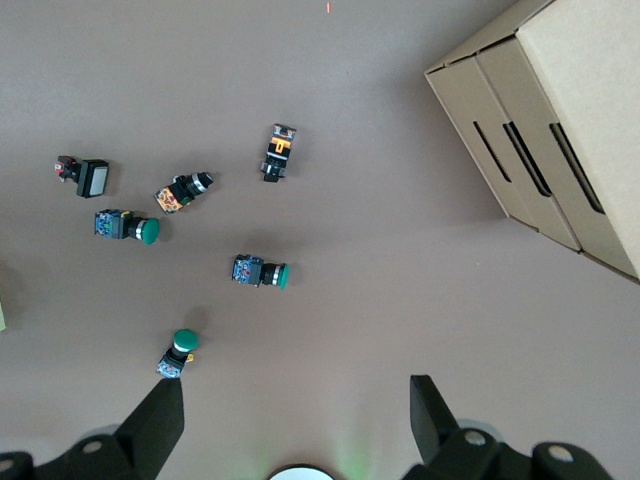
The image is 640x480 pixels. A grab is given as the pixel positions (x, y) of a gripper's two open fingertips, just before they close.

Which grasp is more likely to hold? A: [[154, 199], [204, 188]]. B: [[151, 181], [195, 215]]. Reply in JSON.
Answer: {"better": "B", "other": "finger_hits_object"}

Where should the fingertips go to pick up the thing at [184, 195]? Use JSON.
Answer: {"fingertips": [[172, 171], [200, 204]]}

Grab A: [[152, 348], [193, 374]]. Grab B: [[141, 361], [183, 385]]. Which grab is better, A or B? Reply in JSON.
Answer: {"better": "A", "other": "misses"}

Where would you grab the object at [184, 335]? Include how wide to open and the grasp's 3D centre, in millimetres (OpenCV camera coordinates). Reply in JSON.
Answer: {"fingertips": [[157, 340], [206, 355]], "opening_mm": 79, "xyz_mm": [-223, 170, 614]}

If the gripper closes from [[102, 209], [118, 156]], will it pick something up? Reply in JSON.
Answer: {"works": false, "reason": "slips"}

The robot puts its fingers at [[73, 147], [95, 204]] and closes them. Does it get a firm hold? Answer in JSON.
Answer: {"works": true}

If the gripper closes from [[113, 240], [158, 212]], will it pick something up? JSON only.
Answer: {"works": true}

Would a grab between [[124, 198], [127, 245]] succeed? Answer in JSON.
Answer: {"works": true}

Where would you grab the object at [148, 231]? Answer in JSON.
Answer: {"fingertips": [[130, 242], [132, 204]]}

